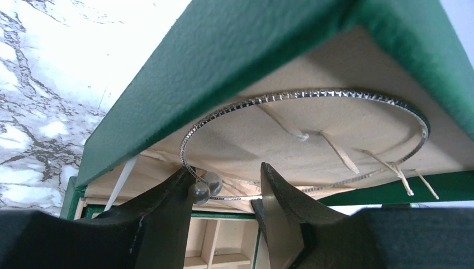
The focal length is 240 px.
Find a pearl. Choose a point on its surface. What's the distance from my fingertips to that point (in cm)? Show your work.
Where the fingertips would meet: pixel (227, 168), depth: about 14.9 cm
Pearl: pixel (211, 176), depth: about 15.4 cm
Forward = object depth - fingertip depth = 15.4 - 14.9 = 0.5 cm
Right of the fingertips: about -1.0 cm
Down from the fingertips: about 0.6 cm
Straight-line distance = sqrt(forward^2 + right^2 + down^2) = sqrt(0.5^2 + (-1.0)^2 + 0.6^2) = 1.3 cm
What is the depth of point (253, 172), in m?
0.17
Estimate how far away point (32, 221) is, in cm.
3.4
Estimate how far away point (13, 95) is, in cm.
16.8
